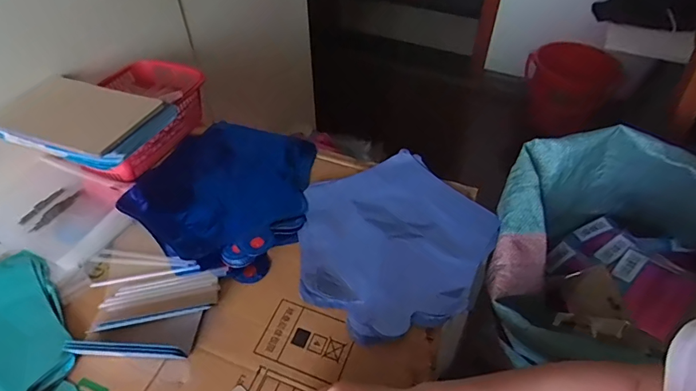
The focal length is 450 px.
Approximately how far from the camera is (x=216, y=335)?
0.46 m

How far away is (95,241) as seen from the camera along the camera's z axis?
54.8 centimetres

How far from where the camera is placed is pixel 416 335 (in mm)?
470

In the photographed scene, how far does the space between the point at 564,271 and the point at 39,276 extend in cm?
71.7

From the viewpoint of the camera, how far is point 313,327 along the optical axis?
47.2 cm

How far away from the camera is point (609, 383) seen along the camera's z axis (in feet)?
1.20

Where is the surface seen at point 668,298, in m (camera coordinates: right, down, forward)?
(0.430, 0.138, 0.599)

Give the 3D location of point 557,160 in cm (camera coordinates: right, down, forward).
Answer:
(27.4, -4.6, 58.5)

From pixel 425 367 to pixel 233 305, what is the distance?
215 millimetres

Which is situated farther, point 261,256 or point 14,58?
point 14,58

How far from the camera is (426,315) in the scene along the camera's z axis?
47.3 cm

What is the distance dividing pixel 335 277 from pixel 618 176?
0.46 meters

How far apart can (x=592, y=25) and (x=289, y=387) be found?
8.878ft

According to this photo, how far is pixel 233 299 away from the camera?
49.4cm

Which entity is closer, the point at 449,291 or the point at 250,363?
the point at 250,363

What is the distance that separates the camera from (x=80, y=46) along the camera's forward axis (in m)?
0.69

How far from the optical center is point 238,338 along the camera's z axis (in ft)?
1.52

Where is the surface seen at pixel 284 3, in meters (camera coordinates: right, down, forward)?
(-0.189, -0.568, 1.318)

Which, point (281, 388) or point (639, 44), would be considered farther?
point (639, 44)

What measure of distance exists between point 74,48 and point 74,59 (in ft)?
0.06

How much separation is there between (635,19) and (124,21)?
7.622 ft

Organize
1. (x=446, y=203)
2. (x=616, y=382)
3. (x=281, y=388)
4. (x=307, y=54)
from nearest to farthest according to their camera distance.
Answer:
1. (x=616, y=382)
2. (x=281, y=388)
3. (x=446, y=203)
4. (x=307, y=54)

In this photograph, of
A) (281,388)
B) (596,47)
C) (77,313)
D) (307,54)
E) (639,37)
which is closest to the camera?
(281,388)
